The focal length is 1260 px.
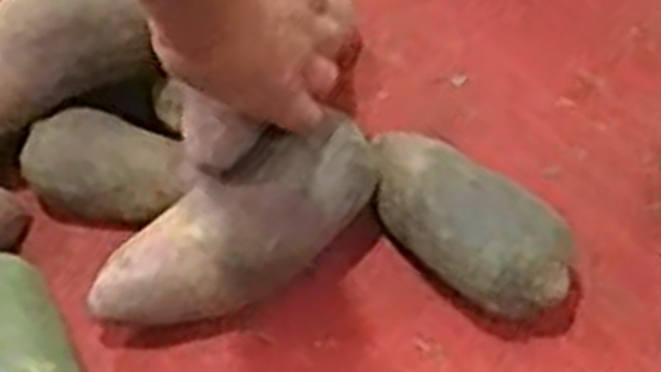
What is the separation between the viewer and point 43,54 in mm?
736

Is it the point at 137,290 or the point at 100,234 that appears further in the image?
the point at 100,234

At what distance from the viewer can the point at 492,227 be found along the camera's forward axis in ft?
2.195

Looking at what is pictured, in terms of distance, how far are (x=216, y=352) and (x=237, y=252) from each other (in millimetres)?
72

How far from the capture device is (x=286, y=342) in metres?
0.720

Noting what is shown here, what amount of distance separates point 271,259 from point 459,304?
0.371 ft

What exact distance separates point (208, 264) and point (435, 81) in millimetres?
242

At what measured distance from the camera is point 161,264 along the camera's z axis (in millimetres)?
688

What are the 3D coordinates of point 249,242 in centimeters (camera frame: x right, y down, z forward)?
(-4.4, 3.1, 68.8)

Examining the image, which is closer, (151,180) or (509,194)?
(509,194)

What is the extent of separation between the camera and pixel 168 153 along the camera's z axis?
766mm

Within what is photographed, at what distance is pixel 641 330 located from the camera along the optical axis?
695mm

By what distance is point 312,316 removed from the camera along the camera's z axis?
2.378 feet

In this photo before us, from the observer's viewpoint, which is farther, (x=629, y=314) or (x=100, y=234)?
(x=100, y=234)

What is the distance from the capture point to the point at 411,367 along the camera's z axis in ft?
2.293

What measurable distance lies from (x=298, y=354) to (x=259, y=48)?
8.28 inches

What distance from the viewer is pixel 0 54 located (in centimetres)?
73.2

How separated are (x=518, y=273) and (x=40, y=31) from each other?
11.90 inches

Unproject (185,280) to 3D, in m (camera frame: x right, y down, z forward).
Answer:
(-0.078, 0.051, 0.691)

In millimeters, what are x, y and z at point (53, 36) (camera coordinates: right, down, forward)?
(-156, -84, 730)
